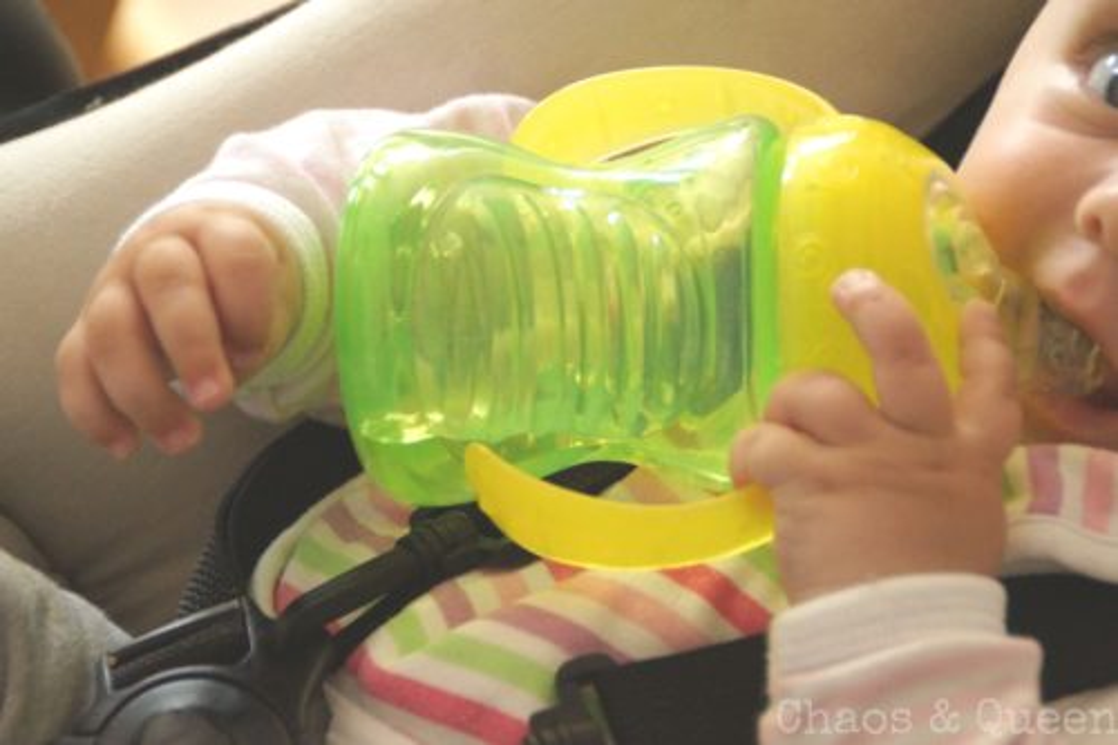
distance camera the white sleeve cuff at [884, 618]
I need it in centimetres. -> Around 37.2 cm.
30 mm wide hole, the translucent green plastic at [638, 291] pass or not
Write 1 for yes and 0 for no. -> 0
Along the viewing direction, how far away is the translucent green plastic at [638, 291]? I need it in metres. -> Around 0.410 m.
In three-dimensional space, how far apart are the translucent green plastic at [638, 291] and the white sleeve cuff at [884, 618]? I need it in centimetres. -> Around 8.4 cm.
